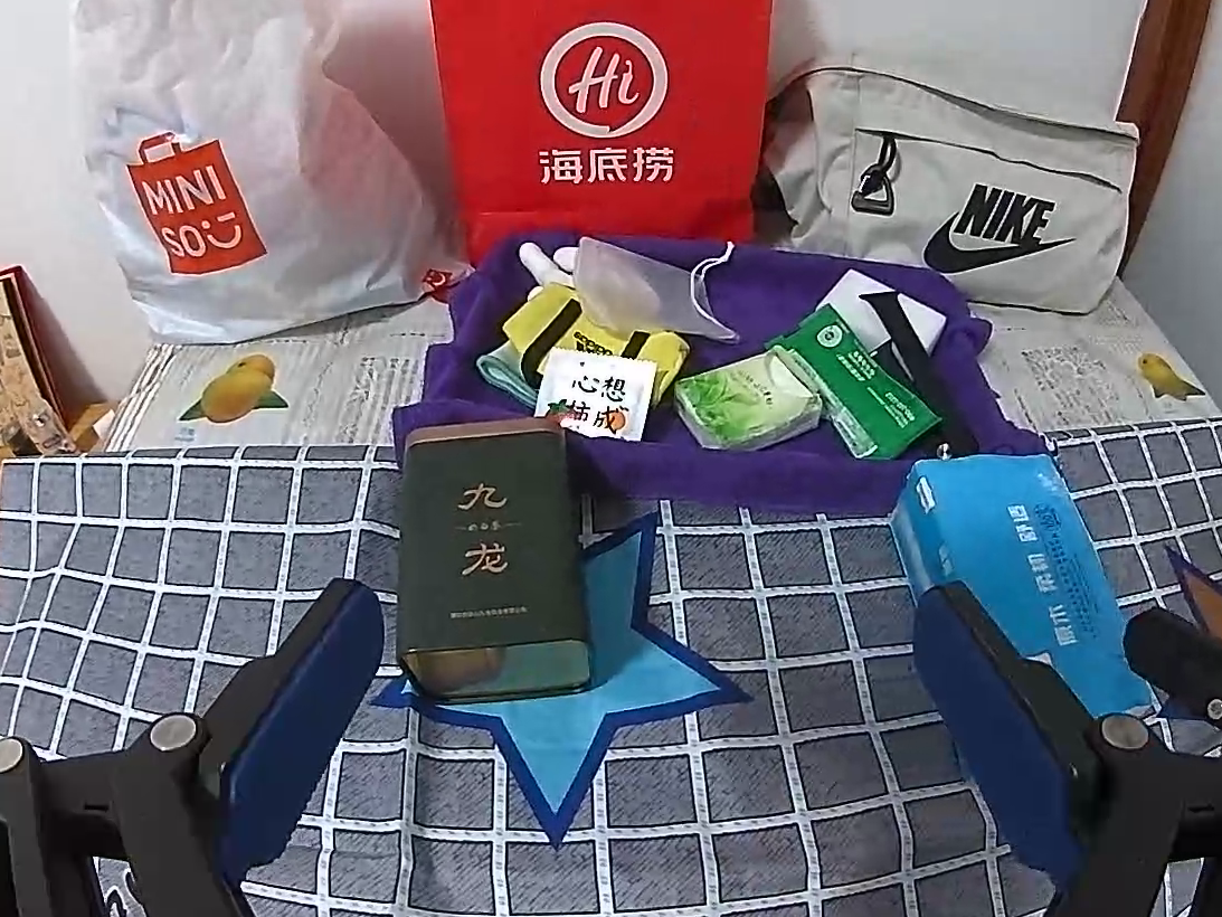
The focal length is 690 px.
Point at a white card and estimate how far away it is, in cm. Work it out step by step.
Location: (594, 394)
Edge pixels: (540, 387), (649, 402)
Size in the image = √((649 − 540)² + (402 − 387)²) = 110 px
Physical size ≈ 6.4 cm
Distance = focal length × physical size / size in the image = 690 × 6.4 / 110 = 40.1 cm
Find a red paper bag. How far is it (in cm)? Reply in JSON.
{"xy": [600, 40], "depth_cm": 40.9}
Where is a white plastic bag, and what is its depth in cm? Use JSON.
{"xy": [258, 207], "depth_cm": 36.6}
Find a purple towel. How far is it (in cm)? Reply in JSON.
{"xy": [761, 289], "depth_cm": 50.6}
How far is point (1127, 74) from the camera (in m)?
0.58
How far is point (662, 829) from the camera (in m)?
0.25
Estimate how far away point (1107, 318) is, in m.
0.54
